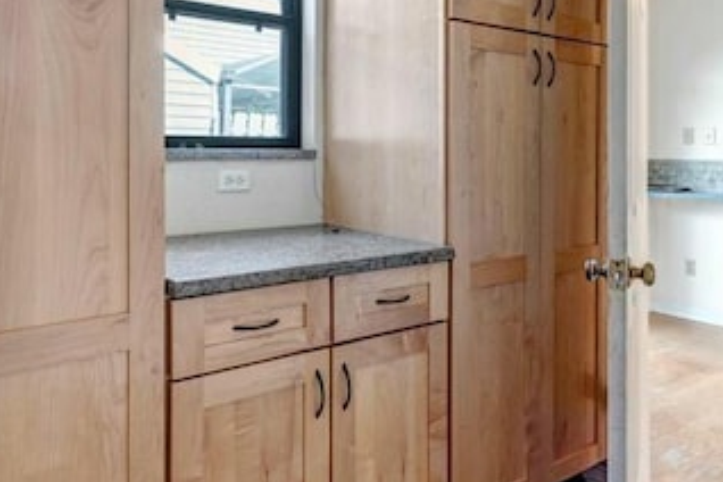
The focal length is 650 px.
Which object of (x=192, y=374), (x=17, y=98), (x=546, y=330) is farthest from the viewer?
(x=546, y=330)

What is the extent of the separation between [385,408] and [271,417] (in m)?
0.35

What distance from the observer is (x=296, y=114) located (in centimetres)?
235

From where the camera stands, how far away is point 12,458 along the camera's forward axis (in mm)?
1307

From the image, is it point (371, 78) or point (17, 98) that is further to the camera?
point (371, 78)

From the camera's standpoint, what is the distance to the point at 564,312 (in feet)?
7.40

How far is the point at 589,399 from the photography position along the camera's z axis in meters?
2.38

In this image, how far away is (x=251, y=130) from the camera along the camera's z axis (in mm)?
2289

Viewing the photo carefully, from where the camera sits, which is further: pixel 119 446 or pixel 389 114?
pixel 389 114

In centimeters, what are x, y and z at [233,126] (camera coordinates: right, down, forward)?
(-45, -41, 225)

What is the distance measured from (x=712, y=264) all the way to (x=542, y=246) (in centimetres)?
302

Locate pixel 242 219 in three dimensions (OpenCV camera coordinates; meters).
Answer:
(-0.40, -0.08, 2.21)

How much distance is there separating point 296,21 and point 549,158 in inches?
40.7

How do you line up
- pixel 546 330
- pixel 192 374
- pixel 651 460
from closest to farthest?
pixel 192 374
pixel 546 330
pixel 651 460

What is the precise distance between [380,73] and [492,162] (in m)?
0.46

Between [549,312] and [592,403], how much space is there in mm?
441

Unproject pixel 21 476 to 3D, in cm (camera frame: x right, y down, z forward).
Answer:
(-65, 44, 132)

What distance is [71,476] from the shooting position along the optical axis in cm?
137

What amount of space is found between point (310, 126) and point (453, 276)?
0.81m

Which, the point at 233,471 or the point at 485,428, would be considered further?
the point at 485,428

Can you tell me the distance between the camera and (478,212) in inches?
77.1

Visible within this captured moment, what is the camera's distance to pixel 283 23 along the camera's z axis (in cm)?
229

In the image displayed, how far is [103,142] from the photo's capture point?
133cm
